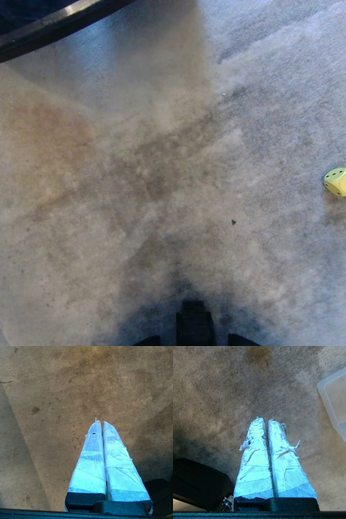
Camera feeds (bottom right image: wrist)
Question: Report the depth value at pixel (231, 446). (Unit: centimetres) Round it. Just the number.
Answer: 51

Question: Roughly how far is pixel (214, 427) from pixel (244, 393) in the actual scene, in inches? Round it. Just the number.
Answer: 6

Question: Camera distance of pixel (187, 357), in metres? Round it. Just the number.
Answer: 0.41

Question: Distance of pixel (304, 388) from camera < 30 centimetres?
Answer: Nope.

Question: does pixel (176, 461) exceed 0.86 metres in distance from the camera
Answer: Nope.

